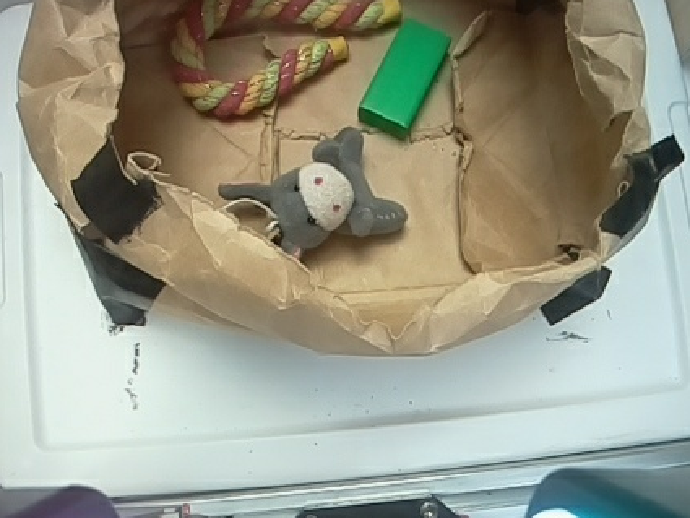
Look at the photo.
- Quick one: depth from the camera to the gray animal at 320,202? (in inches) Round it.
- 10 in
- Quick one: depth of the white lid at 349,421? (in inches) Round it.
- 11 in
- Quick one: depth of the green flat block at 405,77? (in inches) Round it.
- 11 in
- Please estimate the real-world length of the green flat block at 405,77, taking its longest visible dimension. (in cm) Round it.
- 6 cm
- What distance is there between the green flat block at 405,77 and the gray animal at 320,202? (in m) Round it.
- 0.10 m
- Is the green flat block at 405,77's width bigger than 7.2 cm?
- no
